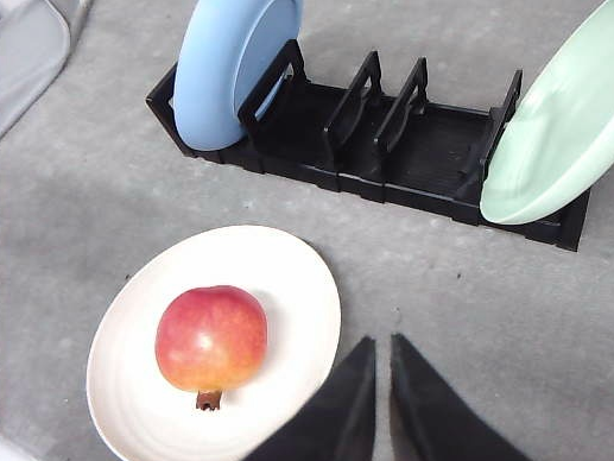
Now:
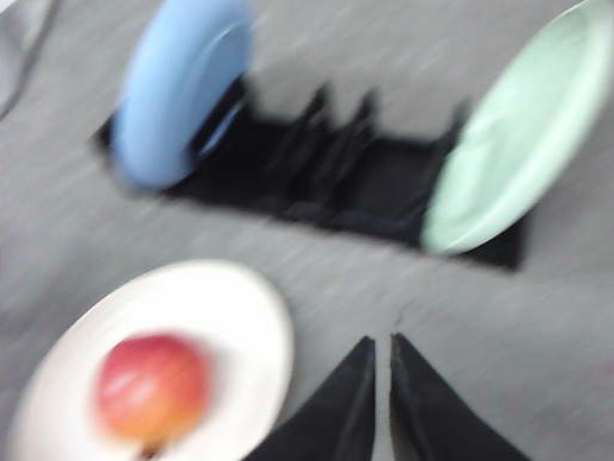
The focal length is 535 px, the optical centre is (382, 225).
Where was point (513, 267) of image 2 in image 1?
[568, 244]
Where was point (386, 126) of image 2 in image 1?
[438, 95]
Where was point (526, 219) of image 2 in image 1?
[585, 194]
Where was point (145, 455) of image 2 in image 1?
[203, 406]
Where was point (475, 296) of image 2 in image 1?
[528, 270]
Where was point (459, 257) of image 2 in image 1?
[513, 230]
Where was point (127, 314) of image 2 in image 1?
[181, 271]
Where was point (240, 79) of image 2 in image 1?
[290, 44]
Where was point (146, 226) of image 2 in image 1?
[198, 187]
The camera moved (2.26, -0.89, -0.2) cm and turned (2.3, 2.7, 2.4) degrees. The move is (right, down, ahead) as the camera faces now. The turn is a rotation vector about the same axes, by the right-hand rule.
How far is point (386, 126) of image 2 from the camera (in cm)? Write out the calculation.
Same point in image 1: (438, 95)
Lens distortion: small
Without the rotation = (438, 95) rotated by (-2.3, -2.7, -2.4) degrees = (407, 116)
Disparity in x = 407 − 386 = 21 px
Pixels from centre = 407 − 382 = 25 px
Depth = (focal length × move right − pixels from centre × move ahead) ÷ disparity = (535 × 2.26 − 25 × (-0.2)) ÷ 21 = (1209.1 − (-5)) ÷ 21 = 1214.1 ÷ 21 = 57.8 cm
